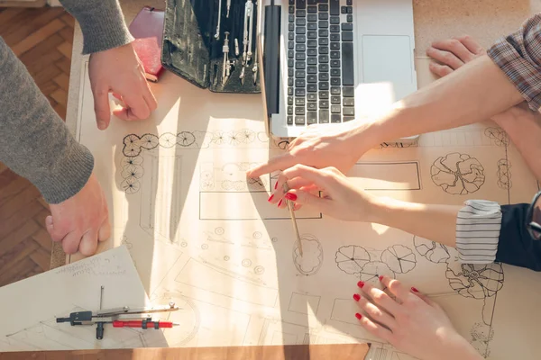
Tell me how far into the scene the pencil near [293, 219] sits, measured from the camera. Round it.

126 cm

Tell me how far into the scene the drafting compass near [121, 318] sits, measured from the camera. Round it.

122 cm

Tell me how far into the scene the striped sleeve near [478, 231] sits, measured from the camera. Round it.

123 cm

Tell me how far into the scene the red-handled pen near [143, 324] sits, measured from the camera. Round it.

121 cm

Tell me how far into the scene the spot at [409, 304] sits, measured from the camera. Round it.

123 cm

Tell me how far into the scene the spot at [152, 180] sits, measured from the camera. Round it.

132 cm

